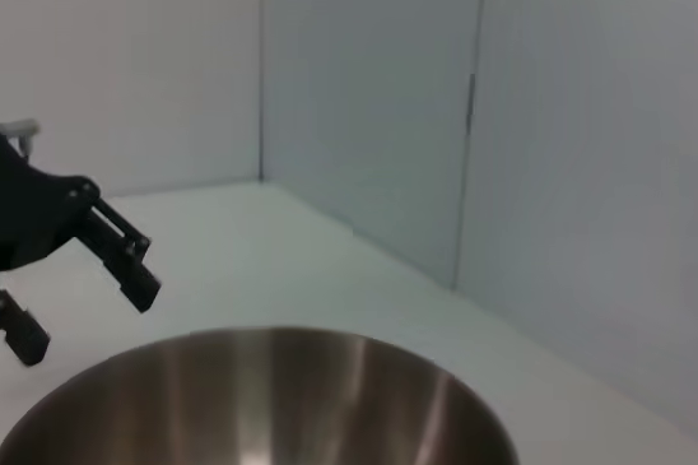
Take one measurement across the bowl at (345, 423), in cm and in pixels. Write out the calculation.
Physical size ≈ 21.9 cm
Edges: (15, 425), (501, 425)
Size in pixels = 501 - 15 = 486 px
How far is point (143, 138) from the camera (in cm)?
92.7
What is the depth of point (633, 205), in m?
0.539
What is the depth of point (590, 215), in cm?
57.5
